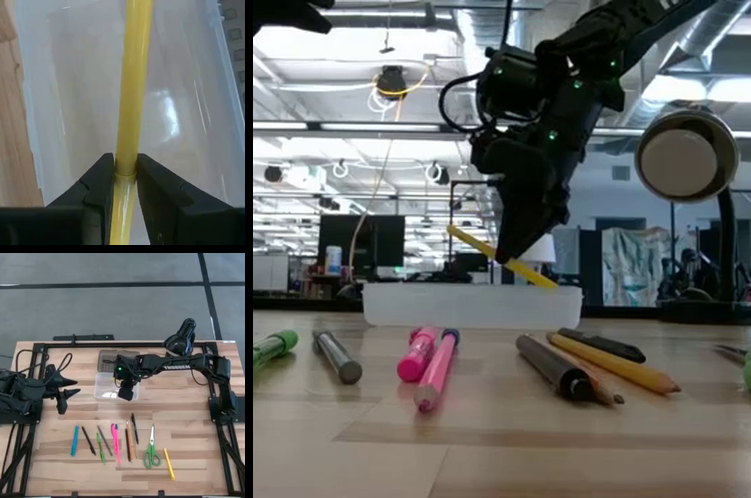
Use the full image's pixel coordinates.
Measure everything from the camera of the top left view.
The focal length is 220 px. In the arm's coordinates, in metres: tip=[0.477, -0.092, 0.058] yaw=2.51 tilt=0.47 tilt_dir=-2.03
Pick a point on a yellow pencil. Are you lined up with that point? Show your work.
Yellow pencil: at (131, 82)
Spot straight below the gripper: (124, 161)
Error right in the image ≈ 0.003 m
Error up in the image ≈ 0.033 m
Image right, in the arm's axes = (cos(yaw), sin(yaw)) = (cos(2.51), sin(2.51)) = (-0.807, 0.590)
Image up, in the arm's axes = (-sin(yaw), cos(yaw)) = (-0.590, -0.807)
Move = error right · image right + error up · image up = 0.003 · (-0.807, 0.590) + 0.033 · (-0.590, -0.807) = (-0.022, -0.025) m
Target = tip + move = (0.477, -0.092) + (-0.022, -0.025) = (0.455, -0.117) m
Distance to move = √((-0.022)² + (-0.025)²) = 0.033 m
Lined up (within 0.02 m)? 0.033 ≥ 0.02, so no
